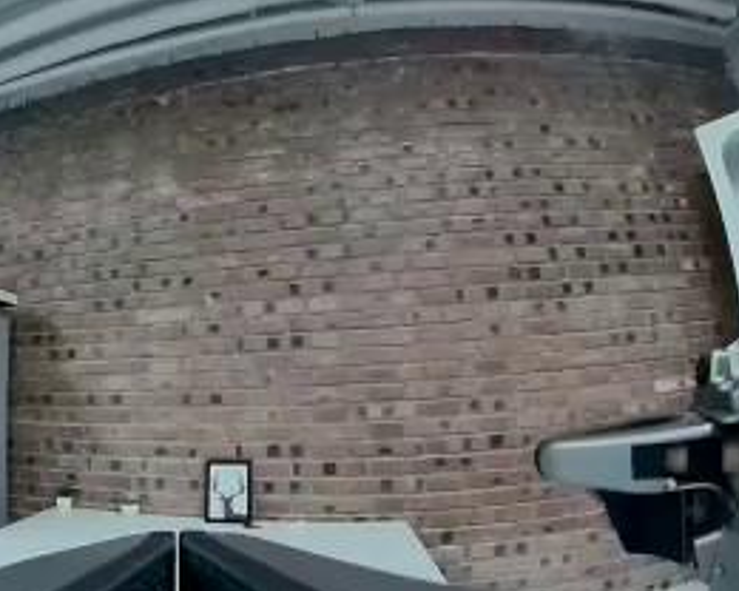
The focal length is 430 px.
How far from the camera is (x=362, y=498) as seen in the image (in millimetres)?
1347

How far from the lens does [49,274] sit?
1325mm

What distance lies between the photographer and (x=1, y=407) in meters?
1.089

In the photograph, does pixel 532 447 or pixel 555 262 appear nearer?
pixel 532 447

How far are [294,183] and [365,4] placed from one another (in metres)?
0.778

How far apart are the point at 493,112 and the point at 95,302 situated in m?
1.668

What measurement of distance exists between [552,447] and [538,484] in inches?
54.21

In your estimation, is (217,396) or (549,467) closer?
(549,467)

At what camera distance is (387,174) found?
159.5 cm

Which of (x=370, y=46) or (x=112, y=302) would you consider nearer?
(x=112, y=302)

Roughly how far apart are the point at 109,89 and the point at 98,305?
38.70 inches

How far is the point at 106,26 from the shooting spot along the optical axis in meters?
1.290

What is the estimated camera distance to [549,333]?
1558mm

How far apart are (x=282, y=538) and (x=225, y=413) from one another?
17.31 inches

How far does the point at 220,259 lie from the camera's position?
143.6cm

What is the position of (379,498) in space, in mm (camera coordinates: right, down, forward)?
(64, 641, 1356)

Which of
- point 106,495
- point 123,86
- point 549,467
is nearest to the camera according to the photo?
point 549,467

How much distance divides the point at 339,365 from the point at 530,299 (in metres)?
0.688

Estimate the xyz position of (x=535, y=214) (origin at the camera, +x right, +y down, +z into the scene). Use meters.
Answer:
(0.598, -0.284, 1.645)

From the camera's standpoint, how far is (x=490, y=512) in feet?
4.612

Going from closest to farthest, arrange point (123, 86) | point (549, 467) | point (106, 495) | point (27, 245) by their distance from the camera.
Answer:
point (549, 467) → point (106, 495) → point (27, 245) → point (123, 86)

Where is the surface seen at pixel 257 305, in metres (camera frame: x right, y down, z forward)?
(-0.365, 0.031, 1.422)

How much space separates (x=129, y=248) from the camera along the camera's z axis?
1.396 meters
